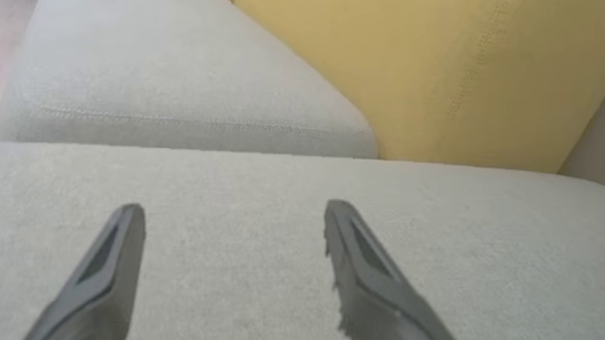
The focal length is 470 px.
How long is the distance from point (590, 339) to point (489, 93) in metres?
0.438

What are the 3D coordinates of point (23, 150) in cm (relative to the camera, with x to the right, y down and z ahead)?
(-24.3, -1.7, 37.5)

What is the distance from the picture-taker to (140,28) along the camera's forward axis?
0.803 m

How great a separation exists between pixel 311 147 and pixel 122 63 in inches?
11.84

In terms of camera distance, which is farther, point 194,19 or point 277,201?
point 194,19

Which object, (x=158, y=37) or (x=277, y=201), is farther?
(x=158, y=37)

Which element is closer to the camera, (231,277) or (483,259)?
(231,277)

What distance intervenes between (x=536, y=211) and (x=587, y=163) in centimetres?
41.3

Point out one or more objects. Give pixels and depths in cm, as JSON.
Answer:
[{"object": "yellow backrest", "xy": [441, 15], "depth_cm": 72.3}]

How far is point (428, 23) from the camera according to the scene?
2.446 ft

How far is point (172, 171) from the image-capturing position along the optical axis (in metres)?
0.396

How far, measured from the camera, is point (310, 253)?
335mm

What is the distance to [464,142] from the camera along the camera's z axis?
747 mm

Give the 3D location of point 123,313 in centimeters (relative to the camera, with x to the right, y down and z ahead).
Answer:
(-3.2, 2.6, 8.0)

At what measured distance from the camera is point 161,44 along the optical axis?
2.455ft

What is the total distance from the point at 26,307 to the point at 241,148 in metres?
0.434

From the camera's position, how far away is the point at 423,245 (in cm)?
38.4

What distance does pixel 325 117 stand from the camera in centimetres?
72.7
